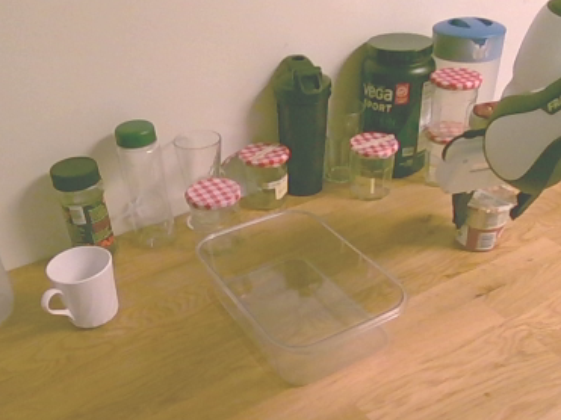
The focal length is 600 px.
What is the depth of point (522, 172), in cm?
57.5
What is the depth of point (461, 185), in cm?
77.3
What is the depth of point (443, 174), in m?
0.762
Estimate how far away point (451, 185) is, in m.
0.769
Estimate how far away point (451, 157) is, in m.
0.742
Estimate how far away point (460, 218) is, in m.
0.848
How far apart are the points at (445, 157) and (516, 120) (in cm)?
18.4
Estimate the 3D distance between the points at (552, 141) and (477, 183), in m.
0.241
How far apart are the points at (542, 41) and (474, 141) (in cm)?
14.4
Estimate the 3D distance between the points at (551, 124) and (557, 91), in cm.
2.9
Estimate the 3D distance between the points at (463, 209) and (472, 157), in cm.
11.4
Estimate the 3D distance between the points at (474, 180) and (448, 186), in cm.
3.4
